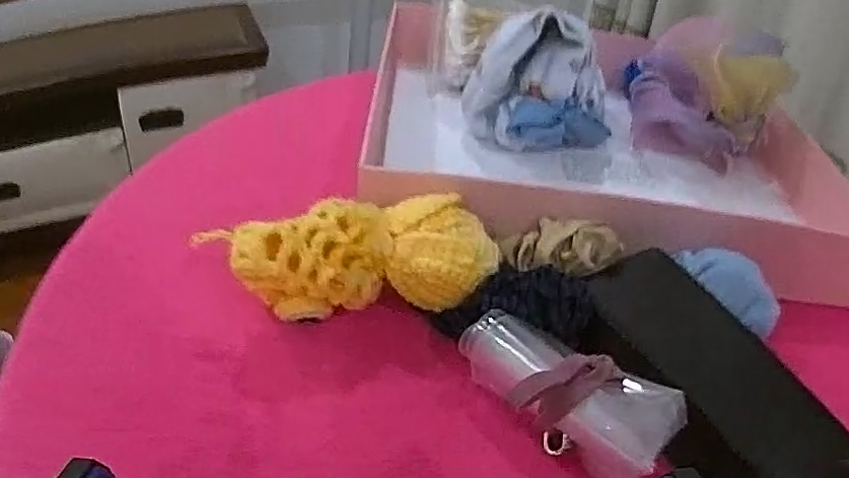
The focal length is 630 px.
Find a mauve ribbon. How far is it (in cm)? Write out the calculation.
Position in the image: (559, 388)
Edges: (534, 407), (606, 356)
Size in pixels = √((606 − 534)² + (407 − 356)²) = 88 px
Physical size ≈ 3.3 cm
Distance from the camera = focal length × physical size / size in pixels = 630 × 3.3 / 88 = 23.6 cm
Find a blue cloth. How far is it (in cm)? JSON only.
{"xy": [733, 278], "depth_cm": 26.5}
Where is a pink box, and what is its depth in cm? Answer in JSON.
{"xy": [824, 246], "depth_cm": 27.4}
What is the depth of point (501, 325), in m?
0.253
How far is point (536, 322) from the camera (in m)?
0.263
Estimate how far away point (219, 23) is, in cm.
142.2
